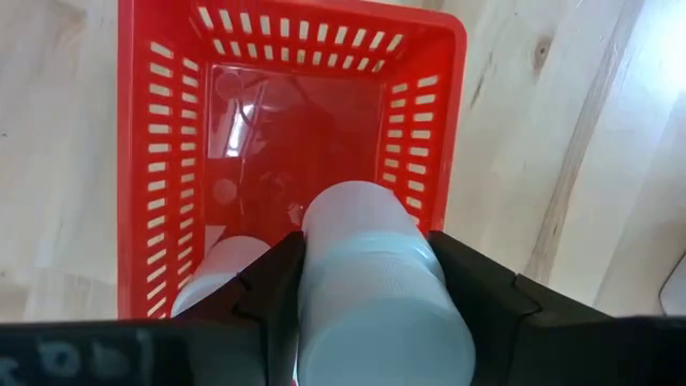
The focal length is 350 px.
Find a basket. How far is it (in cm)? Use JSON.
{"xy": [289, 97], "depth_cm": 16.9}
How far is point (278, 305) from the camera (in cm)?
7.2
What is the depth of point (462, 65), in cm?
12.3
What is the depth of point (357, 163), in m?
0.179
